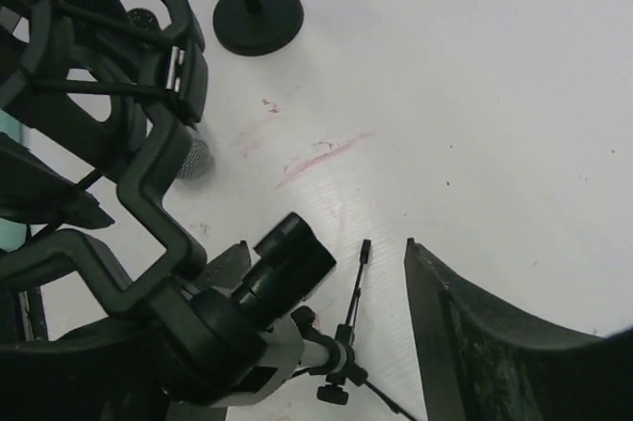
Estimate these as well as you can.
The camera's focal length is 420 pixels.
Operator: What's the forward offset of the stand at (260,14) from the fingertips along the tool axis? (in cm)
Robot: 40.4 centimetres
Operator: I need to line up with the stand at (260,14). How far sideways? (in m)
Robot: Left by 0.091 metres
